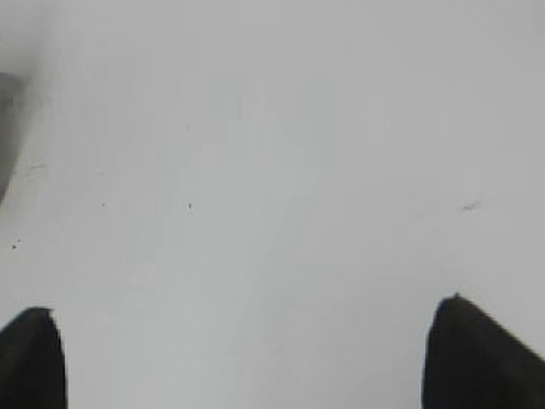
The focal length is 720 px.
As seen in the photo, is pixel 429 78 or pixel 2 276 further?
pixel 429 78

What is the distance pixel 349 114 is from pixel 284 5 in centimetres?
11.0

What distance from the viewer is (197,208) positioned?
41.1cm

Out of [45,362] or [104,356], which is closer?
[45,362]

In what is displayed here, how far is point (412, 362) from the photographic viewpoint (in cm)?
35.3

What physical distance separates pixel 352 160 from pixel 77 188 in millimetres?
162

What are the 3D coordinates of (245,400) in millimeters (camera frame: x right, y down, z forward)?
(-13, 94, 345)

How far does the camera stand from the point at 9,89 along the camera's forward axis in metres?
0.475

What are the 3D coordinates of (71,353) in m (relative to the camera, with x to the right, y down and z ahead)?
(-0.101, 0.075, 0.363)

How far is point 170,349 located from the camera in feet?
1.188

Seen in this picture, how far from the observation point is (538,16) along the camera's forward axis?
48.8 cm

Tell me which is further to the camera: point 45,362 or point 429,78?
point 429,78

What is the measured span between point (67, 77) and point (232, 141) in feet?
0.416

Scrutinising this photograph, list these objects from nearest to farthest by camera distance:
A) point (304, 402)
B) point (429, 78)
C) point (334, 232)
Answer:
point (304, 402)
point (334, 232)
point (429, 78)

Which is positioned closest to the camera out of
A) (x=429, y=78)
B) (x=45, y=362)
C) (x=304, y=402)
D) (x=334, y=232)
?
(x=45, y=362)

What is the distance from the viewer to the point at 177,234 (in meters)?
0.402

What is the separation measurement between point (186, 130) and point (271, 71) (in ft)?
0.232

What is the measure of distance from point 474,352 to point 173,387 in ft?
0.891

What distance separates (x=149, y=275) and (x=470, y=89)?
22.7 cm

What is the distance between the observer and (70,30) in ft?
1.650

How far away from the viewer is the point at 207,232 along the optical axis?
40.1 cm

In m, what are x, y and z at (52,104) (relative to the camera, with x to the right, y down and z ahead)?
(-0.142, -0.065, 0.465)

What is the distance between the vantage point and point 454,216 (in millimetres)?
400
